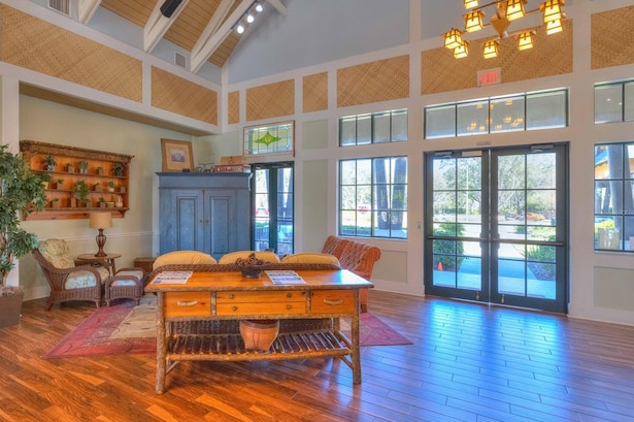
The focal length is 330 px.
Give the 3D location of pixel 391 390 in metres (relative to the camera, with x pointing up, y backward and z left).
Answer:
(-1.38, -2.51, -0.57)

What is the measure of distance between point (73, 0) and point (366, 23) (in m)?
4.50

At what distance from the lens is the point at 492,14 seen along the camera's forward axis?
4.86 m

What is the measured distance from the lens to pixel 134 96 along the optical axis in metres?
5.54

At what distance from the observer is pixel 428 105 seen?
206 inches

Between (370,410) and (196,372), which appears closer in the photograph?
(370,410)

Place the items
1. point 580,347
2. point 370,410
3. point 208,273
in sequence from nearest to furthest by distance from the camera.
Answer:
1. point 370,410
2. point 208,273
3. point 580,347

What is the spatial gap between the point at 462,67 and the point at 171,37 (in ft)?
17.0

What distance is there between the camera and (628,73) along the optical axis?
408 cm

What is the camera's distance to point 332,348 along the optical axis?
2630 mm

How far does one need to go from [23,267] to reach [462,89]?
23.2 ft

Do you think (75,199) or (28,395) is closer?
(28,395)

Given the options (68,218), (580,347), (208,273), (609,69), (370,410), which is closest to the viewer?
(370,410)

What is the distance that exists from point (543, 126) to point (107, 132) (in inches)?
277

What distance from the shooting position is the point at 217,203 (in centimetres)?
623

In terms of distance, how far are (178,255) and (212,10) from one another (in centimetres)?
541

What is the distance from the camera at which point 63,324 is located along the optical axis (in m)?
3.88

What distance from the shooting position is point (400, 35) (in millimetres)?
5415

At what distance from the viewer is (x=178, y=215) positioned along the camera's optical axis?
612 centimetres

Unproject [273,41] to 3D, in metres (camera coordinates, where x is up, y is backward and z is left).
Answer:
(3.42, -6.60, 0.88)

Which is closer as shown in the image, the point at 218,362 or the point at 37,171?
the point at 218,362

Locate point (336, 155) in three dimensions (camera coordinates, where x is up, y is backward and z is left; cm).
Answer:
(102, -596, -36)

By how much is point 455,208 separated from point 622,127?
2.18 metres
